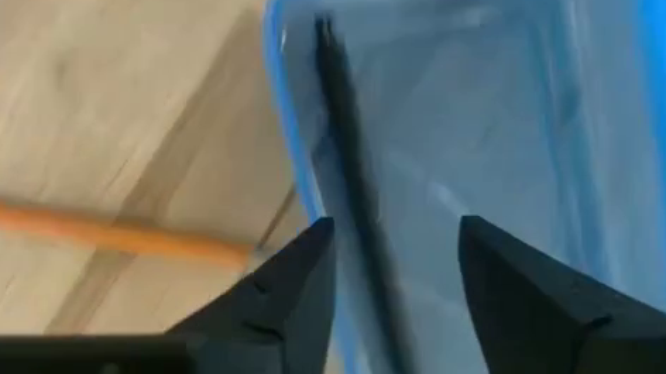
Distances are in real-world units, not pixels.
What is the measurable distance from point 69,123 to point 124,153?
0.017m

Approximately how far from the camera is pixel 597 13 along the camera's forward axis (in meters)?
0.183

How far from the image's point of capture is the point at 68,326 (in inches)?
5.92

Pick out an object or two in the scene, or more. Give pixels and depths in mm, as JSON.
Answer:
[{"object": "dark pen", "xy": [363, 203], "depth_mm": 168}]

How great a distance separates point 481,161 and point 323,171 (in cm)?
6.3

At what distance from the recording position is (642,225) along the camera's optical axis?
0.667 feet

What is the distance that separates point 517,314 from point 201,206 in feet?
0.359

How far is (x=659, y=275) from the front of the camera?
210 mm

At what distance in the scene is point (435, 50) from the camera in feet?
0.545

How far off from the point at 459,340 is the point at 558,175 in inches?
3.14

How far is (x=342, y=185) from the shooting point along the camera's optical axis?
166mm

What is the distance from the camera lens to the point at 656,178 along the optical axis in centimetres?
20.2

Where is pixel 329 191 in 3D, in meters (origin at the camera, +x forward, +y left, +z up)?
(0.165, 0.001, -0.001)

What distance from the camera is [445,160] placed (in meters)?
0.172

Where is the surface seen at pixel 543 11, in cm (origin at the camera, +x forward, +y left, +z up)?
(17.7, -8.5, 7.1)

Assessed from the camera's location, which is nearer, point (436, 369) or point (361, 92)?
point (361, 92)

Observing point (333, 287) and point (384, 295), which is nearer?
point (333, 287)
